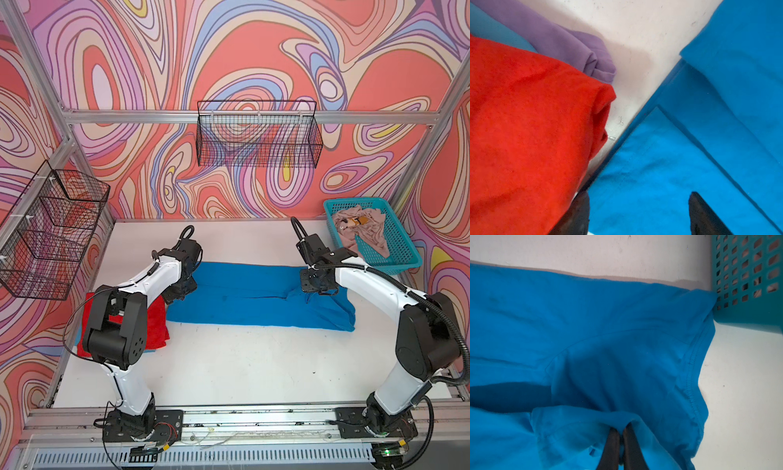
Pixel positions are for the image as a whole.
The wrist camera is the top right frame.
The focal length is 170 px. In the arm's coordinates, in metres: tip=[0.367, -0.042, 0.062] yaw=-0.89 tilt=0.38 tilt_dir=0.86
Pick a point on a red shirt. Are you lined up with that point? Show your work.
Red shirt: at (487, 129)
Going straight down, the gripper lands at: (641, 164)
Error right in the picture ~ -0.081 m
Error up in the picture ~ 0.040 m
Picture right, in the arm's axes = (cos(yaw), sin(yaw)) = (cos(-0.89), sin(-0.89)) = (0.629, -0.777)
Picture up, in the arm's axes = (-sin(yaw), cos(yaw)) = (0.777, 0.629)
Move = error right * picture right + error up * picture up = -0.081 * (0.629, -0.777) + 0.040 * (0.777, 0.629) = (-0.020, 0.088) m
Target = tip + move = (0.367, -0.042) + (-0.020, 0.088) = (0.347, 0.046) m
Length of the move = sqrt((-0.020)**2 + 0.088**2) = 0.090 m
Lined up (within 0.02 m)? 0.090 >= 0.02, so no
